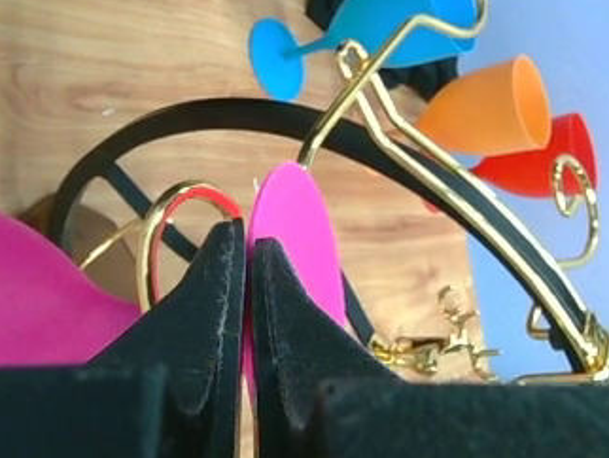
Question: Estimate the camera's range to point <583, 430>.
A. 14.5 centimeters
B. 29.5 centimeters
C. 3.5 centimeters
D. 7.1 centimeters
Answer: C. 3.5 centimeters

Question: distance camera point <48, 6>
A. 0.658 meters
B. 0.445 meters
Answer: B. 0.445 meters

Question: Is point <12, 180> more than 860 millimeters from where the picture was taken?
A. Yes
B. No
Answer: B. No

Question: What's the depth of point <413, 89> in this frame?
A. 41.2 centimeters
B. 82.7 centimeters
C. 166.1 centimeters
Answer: B. 82.7 centimeters

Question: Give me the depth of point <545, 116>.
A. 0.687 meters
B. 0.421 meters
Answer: A. 0.687 meters

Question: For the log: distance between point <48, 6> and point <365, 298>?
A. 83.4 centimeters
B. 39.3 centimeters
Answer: B. 39.3 centimeters

